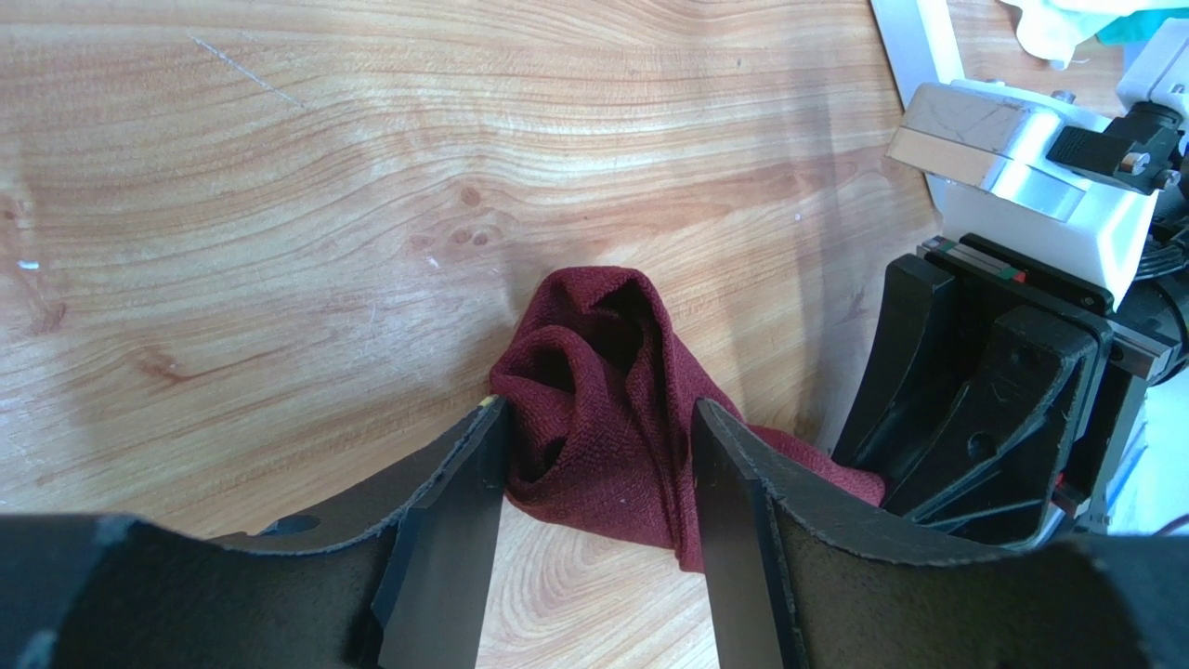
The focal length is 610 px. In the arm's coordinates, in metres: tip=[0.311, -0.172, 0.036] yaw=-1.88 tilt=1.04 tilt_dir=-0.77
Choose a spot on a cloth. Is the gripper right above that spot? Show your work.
Cloth: at (600, 379)
Going straight down, the gripper lands at: (599, 417)
Error right in the image ~ 0.000 m
Error up in the image ~ 0.009 m
Image right, in the arm's axes = (cos(yaw), sin(yaw)) = (cos(-1.88), sin(-1.88)) = (-0.304, -0.953)
Image up, in the arm's axes = (-sin(yaw), cos(yaw)) = (0.953, -0.304)
Move = error right * image right + error up * image up = 0.000 * (-0.304, -0.953) + 0.009 * (0.953, -0.304) = (0.009, -0.003) m
Goal = tip + move = (0.311, -0.172) + (0.009, -0.003) = (0.320, -0.175) m
Length of the move = sqrt(0.009**2 + (-0.003)**2) = 0.009 m
Lined up (within 0.02 m)? 0.009 < 0.02, so yes
